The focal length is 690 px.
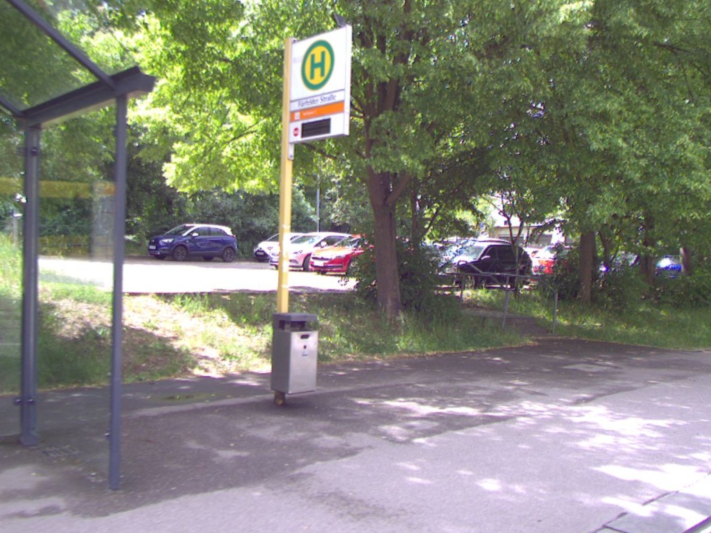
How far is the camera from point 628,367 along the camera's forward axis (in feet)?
34.2

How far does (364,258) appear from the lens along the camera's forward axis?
1465 cm

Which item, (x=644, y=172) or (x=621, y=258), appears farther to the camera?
(x=621, y=258)

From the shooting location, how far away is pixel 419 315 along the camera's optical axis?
13856 millimetres

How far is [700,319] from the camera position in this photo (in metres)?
19.1

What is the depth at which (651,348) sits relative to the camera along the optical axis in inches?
525

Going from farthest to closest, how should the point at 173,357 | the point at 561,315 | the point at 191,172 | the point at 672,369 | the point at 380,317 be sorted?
the point at 561,315 → the point at 191,172 → the point at 380,317 → the point at 672,369 → the point at 173,357

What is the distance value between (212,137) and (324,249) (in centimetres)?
924

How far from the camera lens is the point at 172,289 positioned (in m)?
13.9

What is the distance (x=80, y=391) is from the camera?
666 centimetres

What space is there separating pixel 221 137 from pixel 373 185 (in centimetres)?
380

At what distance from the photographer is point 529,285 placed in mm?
20927

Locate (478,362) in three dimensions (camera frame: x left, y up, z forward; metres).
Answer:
(-1.75, -1.33, 10.21)

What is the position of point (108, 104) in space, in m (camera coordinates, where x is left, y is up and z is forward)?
(1.45, 0.92, 3.91)

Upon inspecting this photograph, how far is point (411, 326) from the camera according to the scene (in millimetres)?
12519

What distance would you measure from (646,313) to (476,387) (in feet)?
43.9

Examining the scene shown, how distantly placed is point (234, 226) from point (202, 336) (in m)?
24.8

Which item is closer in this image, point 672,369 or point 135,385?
point 135,385

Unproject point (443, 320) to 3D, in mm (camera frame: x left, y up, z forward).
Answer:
(-1752, -1060, 14247)

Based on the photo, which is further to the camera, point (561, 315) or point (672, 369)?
point (561, 315)

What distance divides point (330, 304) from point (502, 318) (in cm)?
378

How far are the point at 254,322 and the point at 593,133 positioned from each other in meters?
5.78

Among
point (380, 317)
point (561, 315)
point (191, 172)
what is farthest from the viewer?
point (561, 315)
